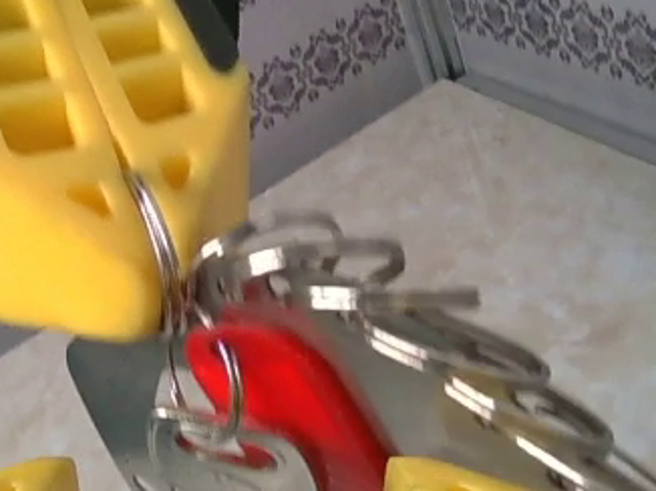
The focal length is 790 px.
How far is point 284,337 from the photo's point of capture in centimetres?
10.2

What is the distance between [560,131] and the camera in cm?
74.8

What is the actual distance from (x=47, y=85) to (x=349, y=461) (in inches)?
2.70

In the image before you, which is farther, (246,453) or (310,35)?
(310,35)

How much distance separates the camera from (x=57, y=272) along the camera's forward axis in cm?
10.7

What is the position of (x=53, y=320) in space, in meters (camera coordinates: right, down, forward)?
(-0.041, 0.011, 0.114)

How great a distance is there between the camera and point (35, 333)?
81.9 centimetres

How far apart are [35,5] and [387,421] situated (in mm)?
83

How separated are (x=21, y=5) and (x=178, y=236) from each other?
2.00 inches

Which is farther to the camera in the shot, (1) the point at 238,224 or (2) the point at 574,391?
(2) the point at 574,391

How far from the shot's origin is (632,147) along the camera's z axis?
0.71 metres

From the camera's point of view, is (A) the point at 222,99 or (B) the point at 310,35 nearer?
(A) the point at 222,99

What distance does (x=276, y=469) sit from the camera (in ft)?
0.36

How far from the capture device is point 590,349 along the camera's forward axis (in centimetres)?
55.7

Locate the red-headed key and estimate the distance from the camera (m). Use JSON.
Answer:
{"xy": [278, 413], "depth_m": 0.108}

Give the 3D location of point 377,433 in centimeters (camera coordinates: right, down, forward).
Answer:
(0.6, 2.4, 10.4)

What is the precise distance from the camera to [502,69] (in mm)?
858
